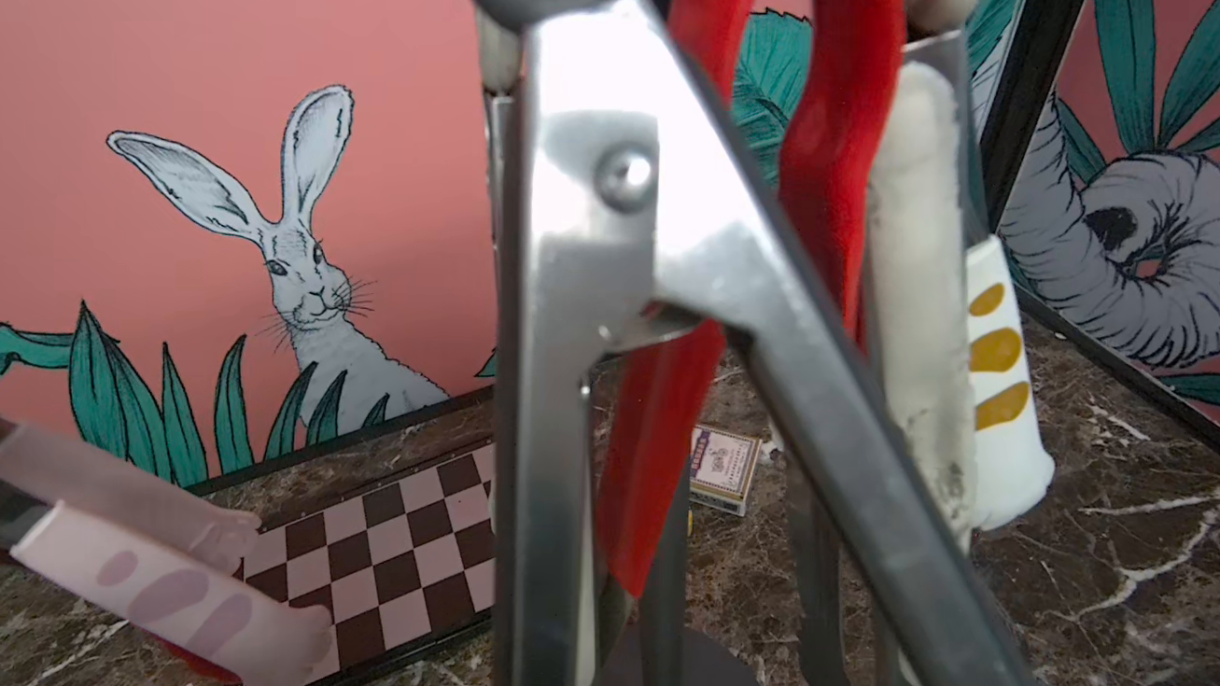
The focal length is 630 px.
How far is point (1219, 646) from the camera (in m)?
0.370
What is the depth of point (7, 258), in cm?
45.7
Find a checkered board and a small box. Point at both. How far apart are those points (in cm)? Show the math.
Checkered board: pixel (392, 558), depth ≈ 46.8 cm
Small box: pixel (722, 465), depth ≈ 49.0 cm
Difference in the image plane ≈ 26.0 cm
Depth difference = 49.0 − 46.8 = 2.2 cm
Total distance = √(difference in the image plane² + depth difference²) = √(26.0² + 2.2²) = 26.1 cm
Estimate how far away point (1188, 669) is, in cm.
36.5
